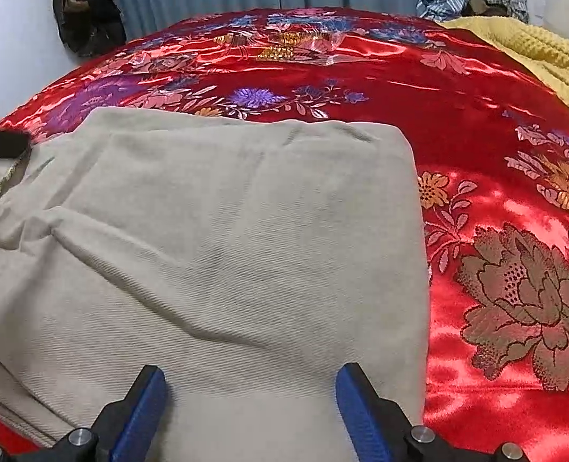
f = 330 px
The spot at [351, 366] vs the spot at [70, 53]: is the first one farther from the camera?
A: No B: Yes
A
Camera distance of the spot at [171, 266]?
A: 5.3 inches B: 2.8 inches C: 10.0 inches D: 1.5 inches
A
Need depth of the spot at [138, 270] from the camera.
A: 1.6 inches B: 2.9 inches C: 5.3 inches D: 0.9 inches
C
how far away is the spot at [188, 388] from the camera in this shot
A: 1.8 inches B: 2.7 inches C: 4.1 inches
C
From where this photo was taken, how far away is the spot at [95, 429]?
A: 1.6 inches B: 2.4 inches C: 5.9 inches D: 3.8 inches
B
